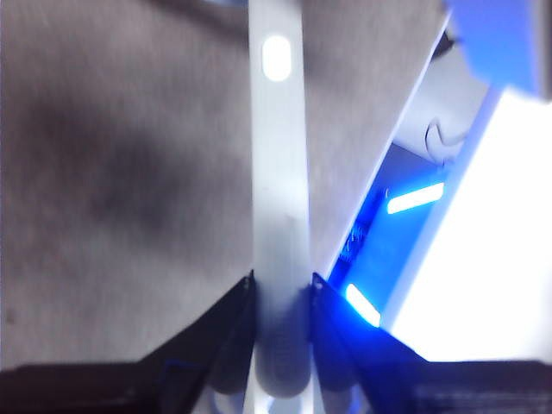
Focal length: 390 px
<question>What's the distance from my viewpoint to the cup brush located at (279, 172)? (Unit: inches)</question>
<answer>Around 4.5 in.</answer>
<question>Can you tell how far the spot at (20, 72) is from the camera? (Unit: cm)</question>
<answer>I'd estimate 22.6 cm.</answer>
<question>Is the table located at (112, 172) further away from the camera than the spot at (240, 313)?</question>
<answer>yep</answer>
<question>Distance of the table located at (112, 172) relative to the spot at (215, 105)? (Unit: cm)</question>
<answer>The distance is about 7.1 cm.</answer>
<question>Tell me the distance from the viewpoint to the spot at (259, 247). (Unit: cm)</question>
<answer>11.5 cm, roughly.</answer>
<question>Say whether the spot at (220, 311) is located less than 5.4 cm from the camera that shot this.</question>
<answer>nope</answer>
